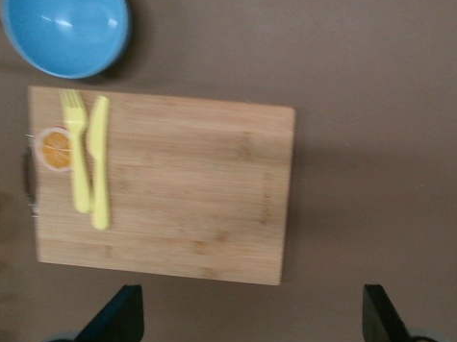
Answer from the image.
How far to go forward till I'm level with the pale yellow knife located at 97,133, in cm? 30.5
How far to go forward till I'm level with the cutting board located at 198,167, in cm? 30.8
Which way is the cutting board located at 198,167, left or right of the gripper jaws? left
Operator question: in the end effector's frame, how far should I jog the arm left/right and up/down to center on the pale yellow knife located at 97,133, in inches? 8.4 to the left; 2.3 up
